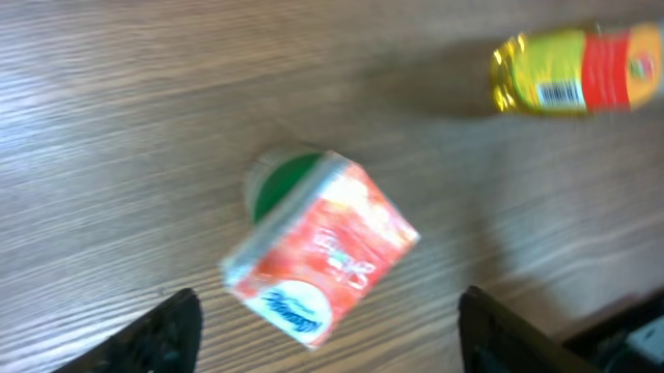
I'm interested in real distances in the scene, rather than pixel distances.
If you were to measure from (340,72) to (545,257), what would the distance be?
0.933 feet

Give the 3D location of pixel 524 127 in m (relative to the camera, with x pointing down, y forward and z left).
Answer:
(-0.053, 0.299, -0.172)

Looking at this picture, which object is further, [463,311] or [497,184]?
[497,184]

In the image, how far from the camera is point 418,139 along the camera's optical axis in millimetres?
268

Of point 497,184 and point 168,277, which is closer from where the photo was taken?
point 168,277

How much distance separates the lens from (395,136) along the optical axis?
261 millimetres

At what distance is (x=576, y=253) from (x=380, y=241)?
0.327m

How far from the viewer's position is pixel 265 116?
0.228 m

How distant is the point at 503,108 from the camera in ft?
0.927

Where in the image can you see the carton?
(322,254)

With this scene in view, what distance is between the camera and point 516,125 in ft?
0.969

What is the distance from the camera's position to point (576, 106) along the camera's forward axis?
22.2 cm

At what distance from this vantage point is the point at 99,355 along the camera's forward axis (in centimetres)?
6.0

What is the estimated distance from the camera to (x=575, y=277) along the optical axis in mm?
366

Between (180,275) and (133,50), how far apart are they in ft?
0.483

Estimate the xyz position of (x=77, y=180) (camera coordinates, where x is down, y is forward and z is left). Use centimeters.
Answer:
(-0.4, 20.2, 15.5)

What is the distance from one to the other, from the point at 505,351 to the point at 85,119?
9.22 inches

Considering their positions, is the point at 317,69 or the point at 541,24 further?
the point at 541,24
